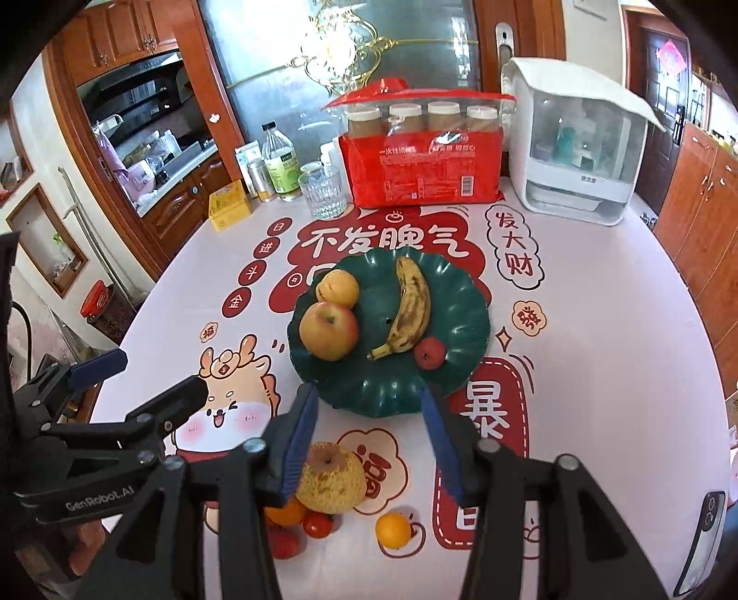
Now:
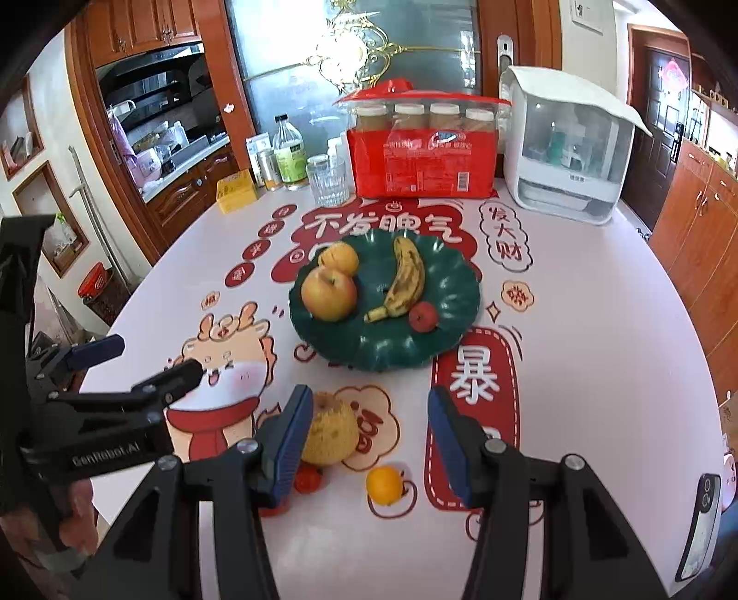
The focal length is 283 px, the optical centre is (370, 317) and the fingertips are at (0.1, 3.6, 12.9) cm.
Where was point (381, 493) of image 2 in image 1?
[390, 540]
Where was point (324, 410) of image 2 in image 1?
[330, 464]
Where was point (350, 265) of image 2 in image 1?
[350, 297]
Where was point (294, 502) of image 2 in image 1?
[305, 545]
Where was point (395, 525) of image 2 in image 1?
[404, 563]
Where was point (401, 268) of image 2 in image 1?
[404, 299]
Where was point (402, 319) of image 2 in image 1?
[408, 355]
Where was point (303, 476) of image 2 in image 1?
[314, 521]
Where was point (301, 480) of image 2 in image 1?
[312, 525]
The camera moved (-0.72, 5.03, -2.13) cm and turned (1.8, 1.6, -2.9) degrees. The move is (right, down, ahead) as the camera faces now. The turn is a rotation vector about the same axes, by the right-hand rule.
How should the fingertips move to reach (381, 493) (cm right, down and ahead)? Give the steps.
Match in image 1: (390, 540)
Lens distortion: too large to triangulate
Depth by eye ≈ 20.0 cm
Right of the camera ≈ 0.9 cm
Down from the camera ≈ 14.5 cm
Offset = (right, down, depth) - fingertips = (0.9, 14.5, 20.0) - (0.1, 3.6, 12.9) = (0.8, 10.9, 7.1) cm
Would closing now pinch that exact spot? no
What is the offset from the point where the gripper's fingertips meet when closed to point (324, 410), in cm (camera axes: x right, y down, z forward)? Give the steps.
Match in image 1: (330, 464)
Lens distortion: too large to triangulate
Depth by eye ≈ 22.3 cm
Right of the camera ≈ -3.8 cm
Down from the camera ≈ 7.6 cm
Offset = (right, down, depth) - fingertips = (-3.8, 7.6, 22.3) - (0.1, 3.6, 12.9) = (-3.9, 4.0, 9.4) cm
Would closing now pinch that exact spot? no
